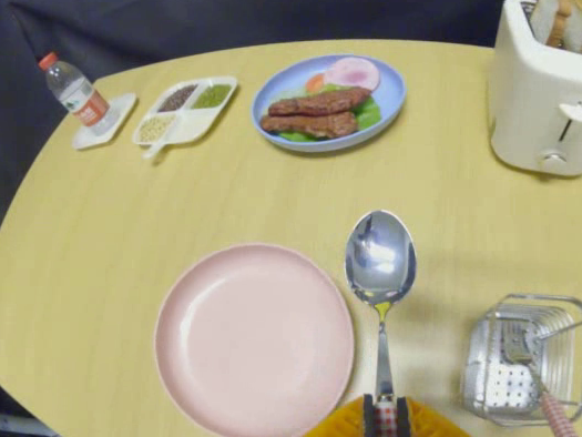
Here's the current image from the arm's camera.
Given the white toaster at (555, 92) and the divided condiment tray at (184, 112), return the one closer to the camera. the white toaster
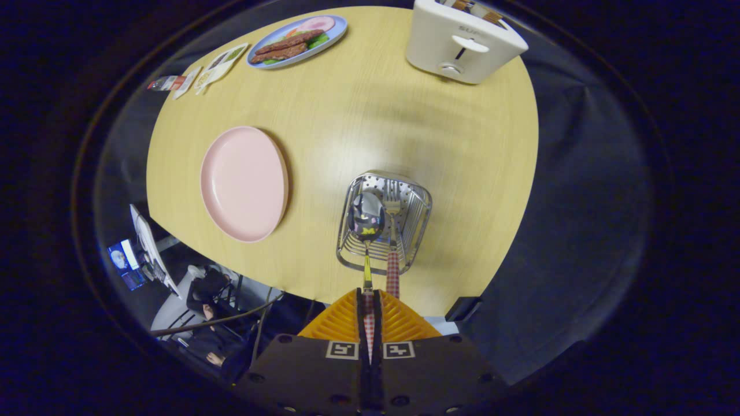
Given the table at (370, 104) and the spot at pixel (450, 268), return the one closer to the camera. the table at (370, 104)
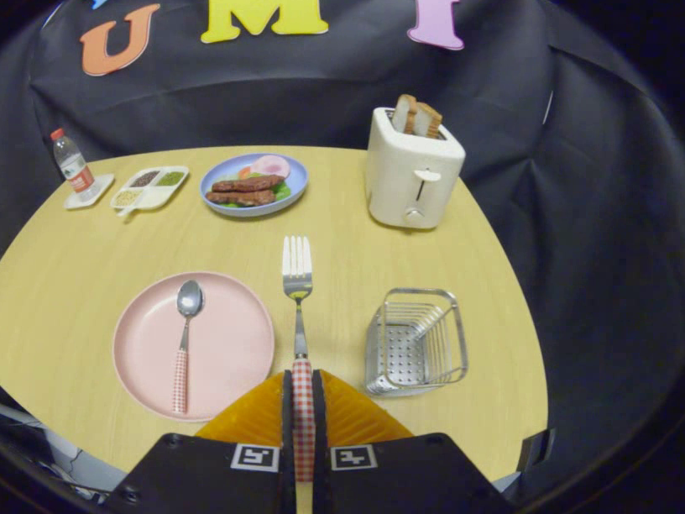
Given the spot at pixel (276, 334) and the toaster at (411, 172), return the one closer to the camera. the spot at pixel (276, 334)
